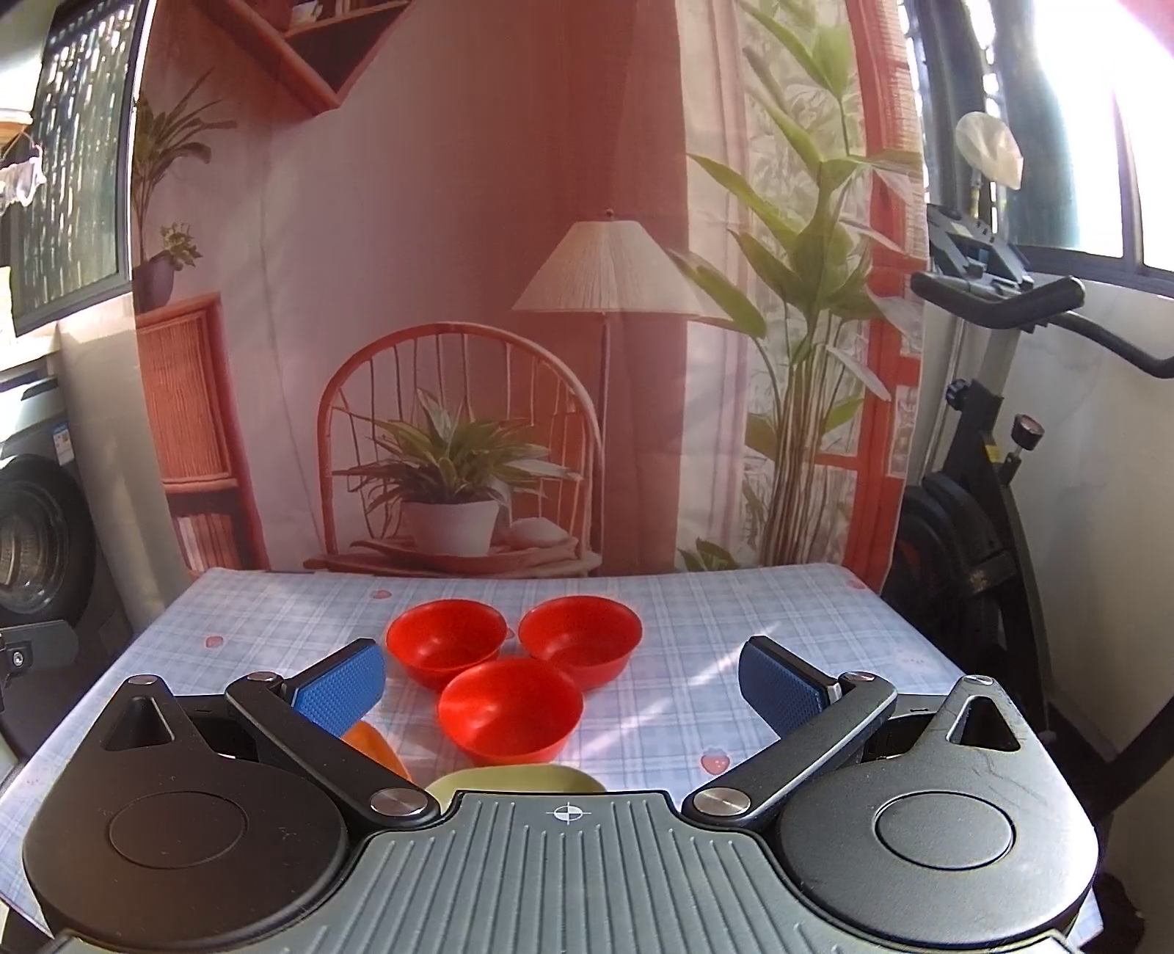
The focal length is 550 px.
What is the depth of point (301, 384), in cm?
70.3
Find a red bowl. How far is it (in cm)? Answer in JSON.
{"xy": [515, 710], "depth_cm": 46.1}
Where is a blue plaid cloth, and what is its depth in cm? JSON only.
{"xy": [670, 723], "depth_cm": 45.6}
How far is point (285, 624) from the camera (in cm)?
59.9
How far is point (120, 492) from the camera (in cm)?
114.1
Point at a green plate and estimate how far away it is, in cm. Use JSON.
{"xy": [536, 780], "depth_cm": 37.5}
